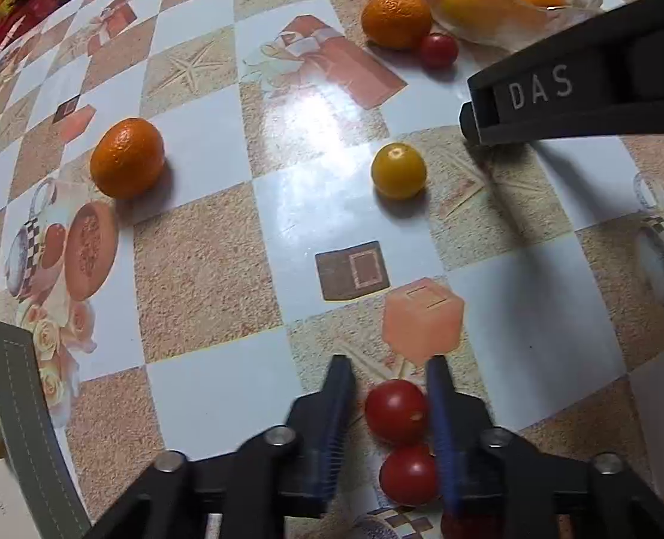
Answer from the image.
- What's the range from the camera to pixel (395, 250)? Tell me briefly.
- Close to 5.5 in.
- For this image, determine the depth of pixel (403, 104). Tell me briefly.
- 6.4 in or so.
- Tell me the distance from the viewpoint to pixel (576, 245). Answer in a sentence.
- It's 5.2 in away.
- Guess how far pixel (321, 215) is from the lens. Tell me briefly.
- Close to 5.8 in.
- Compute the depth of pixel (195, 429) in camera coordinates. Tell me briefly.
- Somewhere near 5.1 in.
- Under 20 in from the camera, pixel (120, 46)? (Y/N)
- Y
